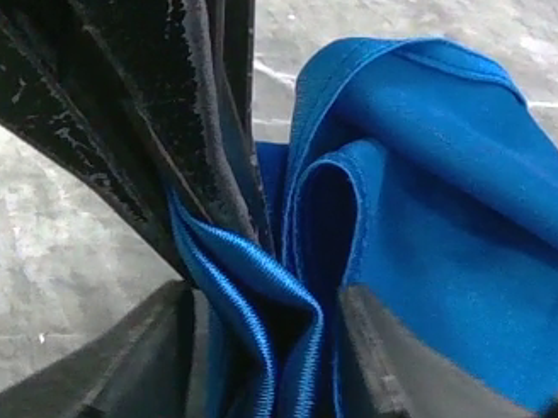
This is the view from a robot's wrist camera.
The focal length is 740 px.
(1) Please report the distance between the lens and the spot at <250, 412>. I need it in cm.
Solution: 12.3cm
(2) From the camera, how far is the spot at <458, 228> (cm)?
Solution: 18.6cm
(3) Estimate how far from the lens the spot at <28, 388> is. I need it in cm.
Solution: 9.4cm
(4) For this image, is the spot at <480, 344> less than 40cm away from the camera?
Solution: yes
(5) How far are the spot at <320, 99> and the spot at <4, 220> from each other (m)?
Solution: 0.088m
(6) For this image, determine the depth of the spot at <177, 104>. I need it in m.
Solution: 0.103m
